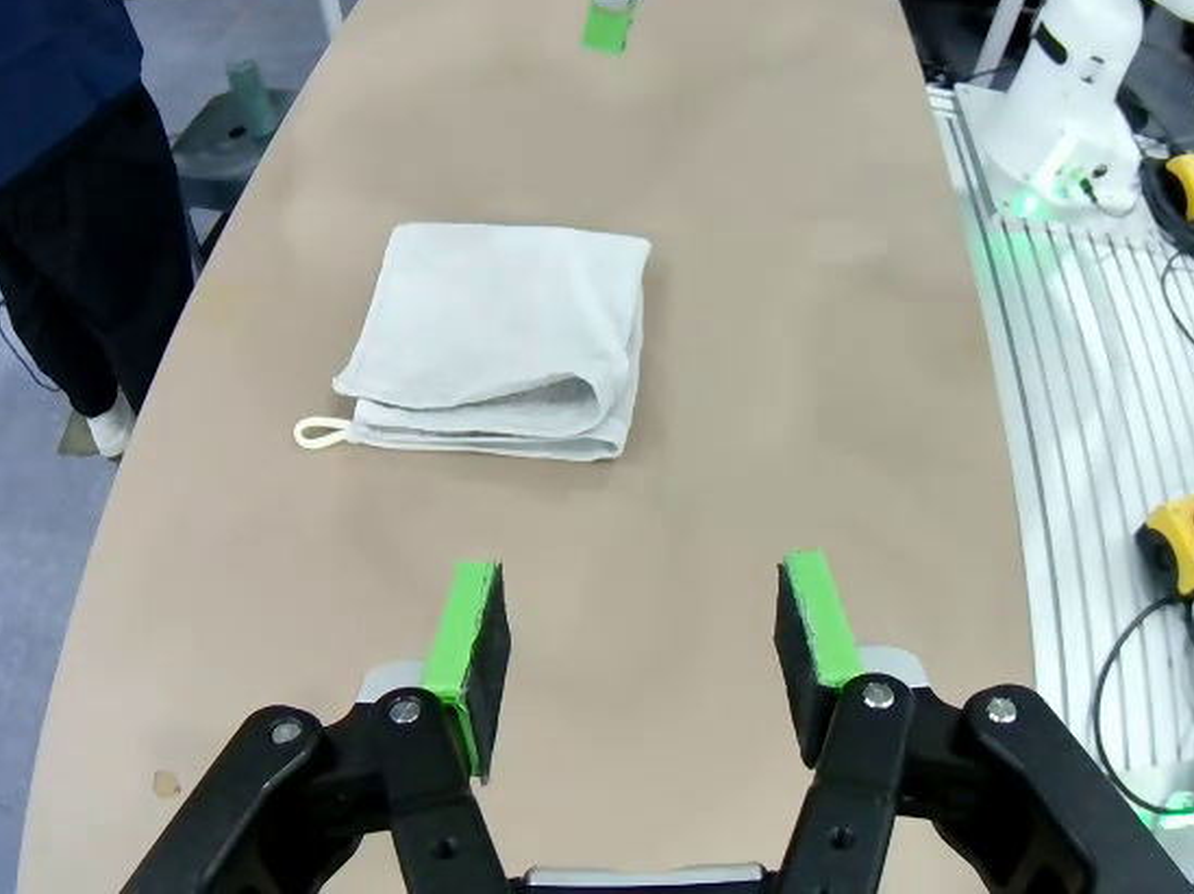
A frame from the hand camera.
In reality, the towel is 0.19 meters wide.
